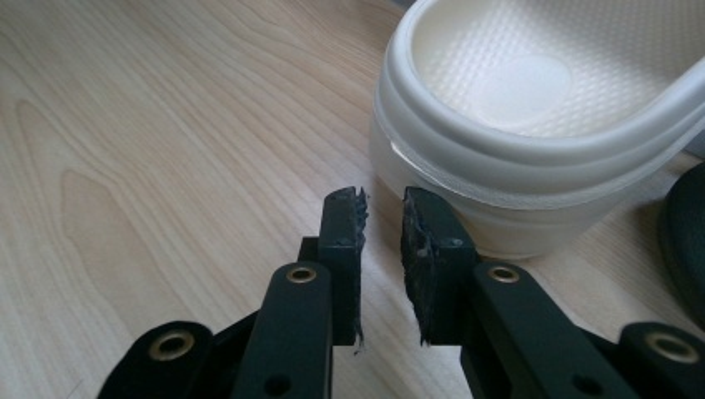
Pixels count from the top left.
Depth of the black slipper at (685, 241) from the viewer?
11.6 centimetres
which is deeper pixel (67, 334) or pixel (67, 60)
pixel (67, 60)
Relative to the camera, is pixel (301, 230) farther off than pixel (246, 54)? Return a boolean.
false
From where this photo was taken, how far away is pixel (64, 381)?
12.2 centimetres
